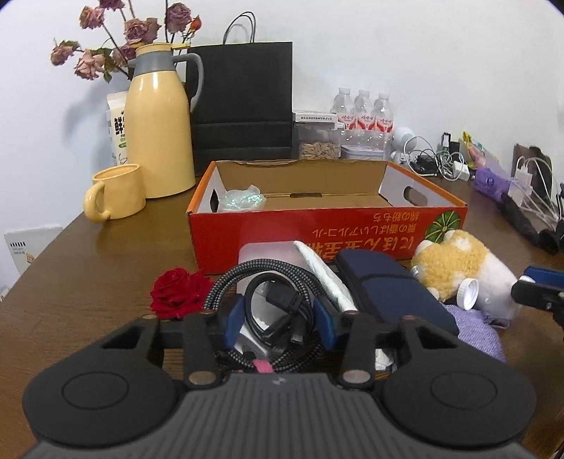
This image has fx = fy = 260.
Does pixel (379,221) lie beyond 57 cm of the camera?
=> No.
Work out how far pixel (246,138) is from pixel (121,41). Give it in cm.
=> 50.1
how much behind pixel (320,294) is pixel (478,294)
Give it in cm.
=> 5.5
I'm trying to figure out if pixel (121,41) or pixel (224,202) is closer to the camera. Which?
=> pixel (224,202)
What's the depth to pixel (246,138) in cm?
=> 58.8
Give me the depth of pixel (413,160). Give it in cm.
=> 74.0
